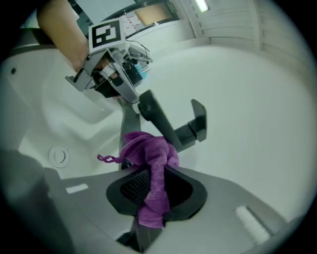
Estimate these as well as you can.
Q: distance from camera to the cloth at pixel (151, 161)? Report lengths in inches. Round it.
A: 4 inches
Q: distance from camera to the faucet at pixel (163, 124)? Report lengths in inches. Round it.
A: 3 inches
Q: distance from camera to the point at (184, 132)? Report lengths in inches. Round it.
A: 6 inches
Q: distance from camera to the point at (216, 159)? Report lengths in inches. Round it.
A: 6 inches
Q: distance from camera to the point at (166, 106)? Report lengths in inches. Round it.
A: 13 inches
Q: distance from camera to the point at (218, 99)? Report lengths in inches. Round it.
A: 9 inches
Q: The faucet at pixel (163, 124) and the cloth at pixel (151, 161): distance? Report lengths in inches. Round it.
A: 2 inches
